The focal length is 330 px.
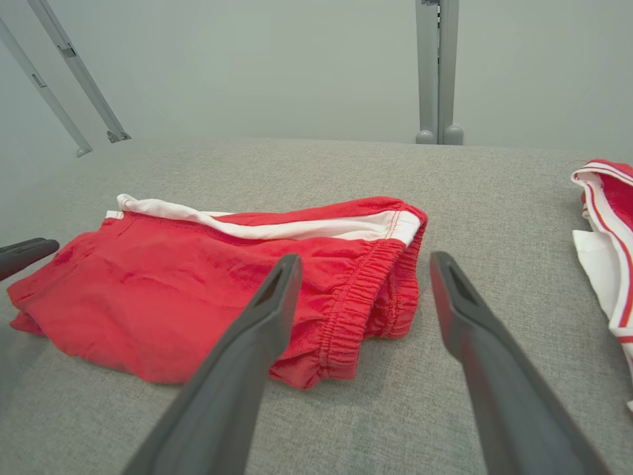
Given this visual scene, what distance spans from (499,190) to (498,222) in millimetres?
46

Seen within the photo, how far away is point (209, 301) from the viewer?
0.233 meters

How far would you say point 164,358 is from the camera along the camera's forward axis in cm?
20.6

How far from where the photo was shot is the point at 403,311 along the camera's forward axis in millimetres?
177

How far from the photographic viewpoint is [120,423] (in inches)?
8.03

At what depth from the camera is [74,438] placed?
0.680 feet

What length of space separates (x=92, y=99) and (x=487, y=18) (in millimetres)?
1063

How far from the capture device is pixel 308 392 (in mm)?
184

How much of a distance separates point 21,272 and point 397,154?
41.1cm

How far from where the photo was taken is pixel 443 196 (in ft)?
0.920

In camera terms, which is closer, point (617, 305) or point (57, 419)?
point (617, 305)

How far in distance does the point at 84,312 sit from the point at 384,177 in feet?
0.908

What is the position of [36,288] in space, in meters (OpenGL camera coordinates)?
(-0.228, -0.042, -0.281)

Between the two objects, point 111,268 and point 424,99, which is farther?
point 424,99

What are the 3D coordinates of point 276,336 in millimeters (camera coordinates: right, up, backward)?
(-10, -25, -84)

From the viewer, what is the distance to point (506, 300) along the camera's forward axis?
190mm

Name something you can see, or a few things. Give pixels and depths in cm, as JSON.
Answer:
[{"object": "waistband", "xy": [355, 310], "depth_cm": 15.3}]

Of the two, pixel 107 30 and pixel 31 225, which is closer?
pixel 31 225
